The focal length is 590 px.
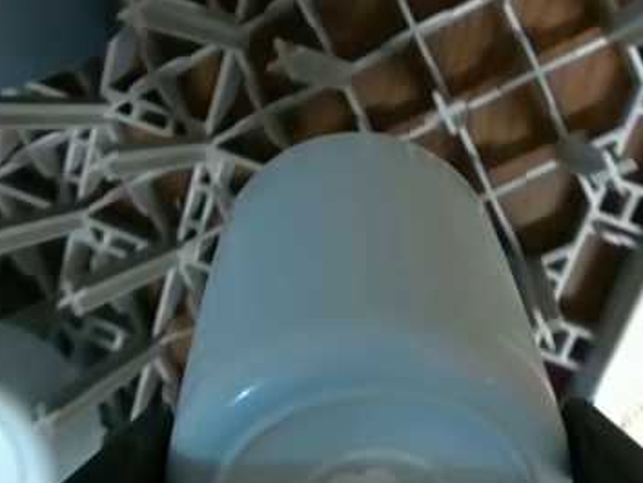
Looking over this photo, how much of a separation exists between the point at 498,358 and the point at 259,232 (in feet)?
0.161

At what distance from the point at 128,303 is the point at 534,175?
0.685 feet

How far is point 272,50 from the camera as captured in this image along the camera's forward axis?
266 mm

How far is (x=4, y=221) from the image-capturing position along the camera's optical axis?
29.2 centimetres

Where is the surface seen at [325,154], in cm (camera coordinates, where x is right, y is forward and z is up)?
(0.1, 12.2, 1.8)

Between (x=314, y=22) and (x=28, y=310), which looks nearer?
(x=314, y=22)

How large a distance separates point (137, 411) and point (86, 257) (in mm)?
85

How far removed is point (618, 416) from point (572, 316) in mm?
47

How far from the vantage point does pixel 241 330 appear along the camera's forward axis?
87 millimetres

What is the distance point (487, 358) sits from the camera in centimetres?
8.0

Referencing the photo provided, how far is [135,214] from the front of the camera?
11.89 inches

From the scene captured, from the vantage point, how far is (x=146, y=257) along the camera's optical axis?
0.297 metres

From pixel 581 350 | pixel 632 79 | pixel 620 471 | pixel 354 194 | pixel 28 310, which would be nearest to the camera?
pixel 620 471

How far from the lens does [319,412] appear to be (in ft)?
0.250

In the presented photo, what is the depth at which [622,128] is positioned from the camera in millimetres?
234

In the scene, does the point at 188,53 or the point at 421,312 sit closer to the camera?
the point at 421,312

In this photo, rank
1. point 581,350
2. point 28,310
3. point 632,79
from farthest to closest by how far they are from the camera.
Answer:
point 28,310 → point 581,350 → point 632,79

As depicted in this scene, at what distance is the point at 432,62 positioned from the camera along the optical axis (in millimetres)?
253

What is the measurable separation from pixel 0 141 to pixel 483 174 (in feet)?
0.777

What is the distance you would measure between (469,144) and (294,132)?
0.260 ft

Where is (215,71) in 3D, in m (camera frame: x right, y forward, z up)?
(-0.048, 0.276, 0.078)

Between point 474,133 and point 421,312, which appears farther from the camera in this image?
point 474,133

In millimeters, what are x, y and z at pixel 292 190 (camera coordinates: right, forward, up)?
(-5, 115, 10)
